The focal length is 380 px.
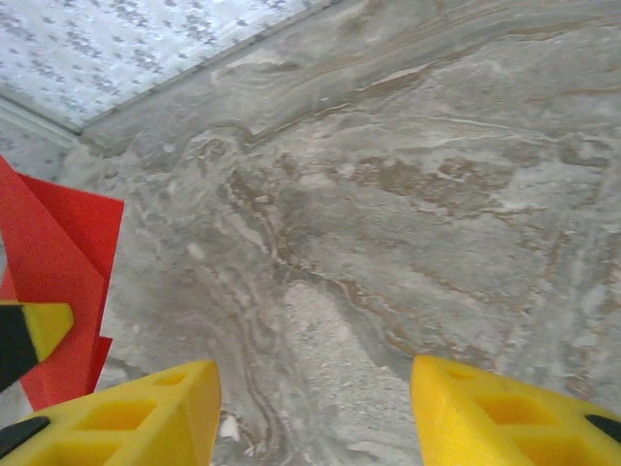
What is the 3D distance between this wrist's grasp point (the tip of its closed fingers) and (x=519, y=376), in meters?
0.170

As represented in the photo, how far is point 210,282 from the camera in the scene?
376mm

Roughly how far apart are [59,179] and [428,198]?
2.286 feet

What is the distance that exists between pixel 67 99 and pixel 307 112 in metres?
0.529

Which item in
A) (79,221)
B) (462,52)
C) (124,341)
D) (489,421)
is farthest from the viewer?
(124,341)

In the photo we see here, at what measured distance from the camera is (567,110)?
0.240m

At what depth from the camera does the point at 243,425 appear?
301 millimetres

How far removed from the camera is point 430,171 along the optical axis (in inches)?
11.05

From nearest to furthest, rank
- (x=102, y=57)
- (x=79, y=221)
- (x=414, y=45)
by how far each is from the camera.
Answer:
(x=79, y=221) → (x=414, y=45) → (x=102, y=57)

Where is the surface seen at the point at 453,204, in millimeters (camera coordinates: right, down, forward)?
(98, -20, 263)

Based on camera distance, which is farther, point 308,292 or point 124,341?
point 124,341

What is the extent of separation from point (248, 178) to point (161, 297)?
6.38 inches

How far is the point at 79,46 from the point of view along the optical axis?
0.541 m

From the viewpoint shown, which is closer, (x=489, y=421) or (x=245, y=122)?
(x=489, y=421)

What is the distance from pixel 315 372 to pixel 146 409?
0.225 m

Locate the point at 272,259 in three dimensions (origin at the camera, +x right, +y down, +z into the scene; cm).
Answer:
(-3.5, 2.3, 34.0)

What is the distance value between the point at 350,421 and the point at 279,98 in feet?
1.043

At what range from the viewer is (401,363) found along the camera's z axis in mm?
248

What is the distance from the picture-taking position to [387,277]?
27.3 cm

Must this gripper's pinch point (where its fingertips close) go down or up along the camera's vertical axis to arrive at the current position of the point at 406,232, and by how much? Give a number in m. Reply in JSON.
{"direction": "up", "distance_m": 0.036}

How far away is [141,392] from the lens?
7.3cm

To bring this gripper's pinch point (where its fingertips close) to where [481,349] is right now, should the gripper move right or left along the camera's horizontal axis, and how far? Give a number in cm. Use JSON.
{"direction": "right", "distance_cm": 10.0}

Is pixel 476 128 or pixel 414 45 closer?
pixel 476 128

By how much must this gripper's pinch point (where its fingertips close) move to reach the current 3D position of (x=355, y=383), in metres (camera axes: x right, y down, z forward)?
(0.029, 0.069, 0.168)

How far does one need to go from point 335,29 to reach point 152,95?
0.334 m

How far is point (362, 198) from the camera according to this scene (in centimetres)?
30.7

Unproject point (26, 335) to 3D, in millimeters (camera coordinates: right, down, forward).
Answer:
(-165, 59, 217)
